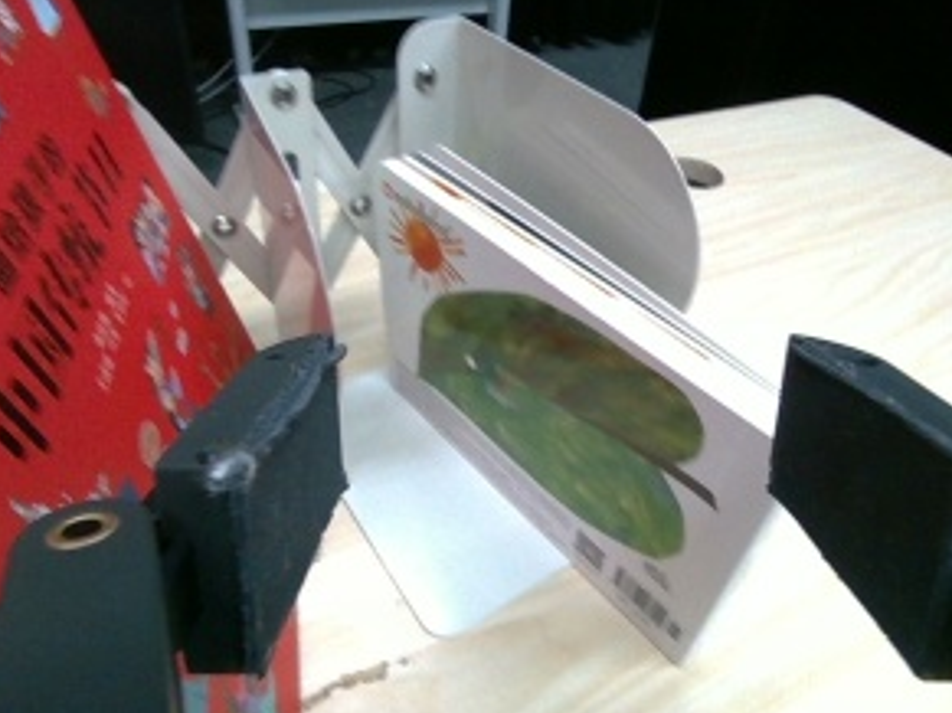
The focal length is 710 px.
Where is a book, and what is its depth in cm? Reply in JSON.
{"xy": [606, 413], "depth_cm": 22.7}
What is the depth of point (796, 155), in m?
0.590
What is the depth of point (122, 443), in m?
0.161
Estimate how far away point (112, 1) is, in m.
1.481
